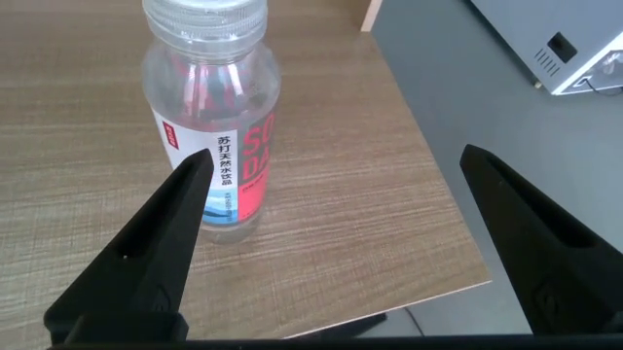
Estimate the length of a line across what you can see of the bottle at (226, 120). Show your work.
Real size ≈ 4.8 cm
Edges: (155, 120), (273, 120)
Size in pixels = 273 − 155 = 118 px
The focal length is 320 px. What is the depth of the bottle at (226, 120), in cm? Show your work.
Distance from the camera = focal length × real size / size in pixels = 320 × 4.8 / 118 = 13.0 cm
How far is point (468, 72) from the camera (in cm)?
169.1
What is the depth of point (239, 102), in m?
0.121
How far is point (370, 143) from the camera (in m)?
0.336
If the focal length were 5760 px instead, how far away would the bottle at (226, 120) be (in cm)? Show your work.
Distance from the camera = focal length × real size / size in pixels = 5760 × 4.8 / 118 = 234.3 cm
